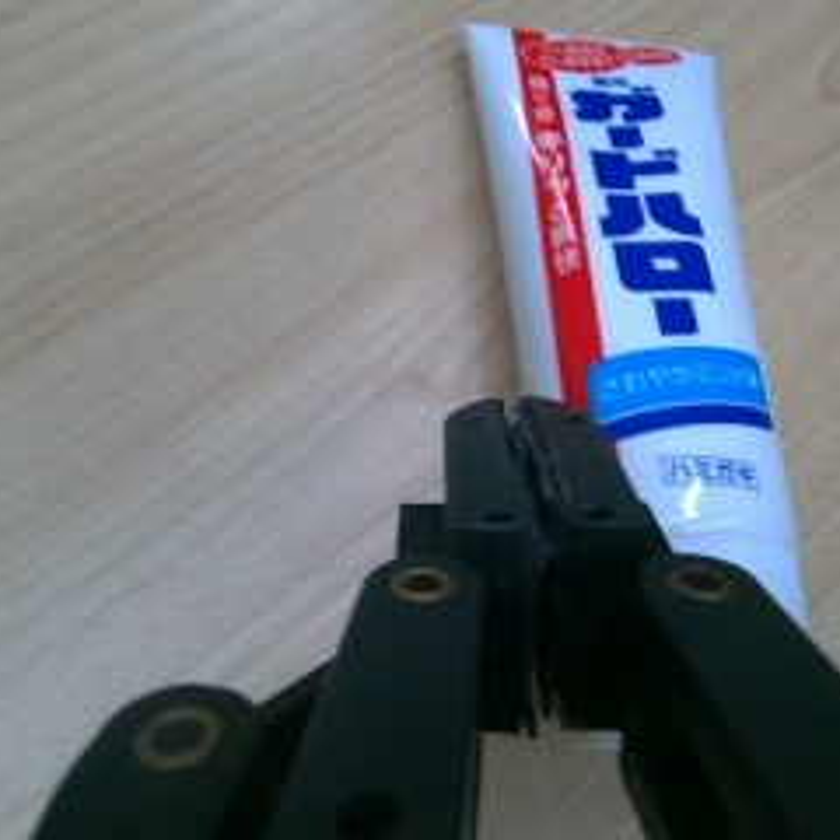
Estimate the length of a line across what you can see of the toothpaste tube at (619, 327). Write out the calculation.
True size ~ 4.0 cm
Opposite edges: (519, 346), (747, 305)
Apparent size = sqrt((747 - 519)**2 + (346 - 305)**2) = 232 px
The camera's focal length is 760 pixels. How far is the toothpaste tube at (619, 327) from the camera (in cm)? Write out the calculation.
Distance = focal length * true size / apparent size = 760 * 4.0 / 232 = 13.1 cm
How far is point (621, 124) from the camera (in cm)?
15.3
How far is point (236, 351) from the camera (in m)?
0.146
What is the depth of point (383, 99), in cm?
17.3
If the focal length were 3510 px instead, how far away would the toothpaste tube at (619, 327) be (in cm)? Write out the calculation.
Distance = focal length * true size / apparent size = 3510 * 4.0 / 232 = 60.5 cm
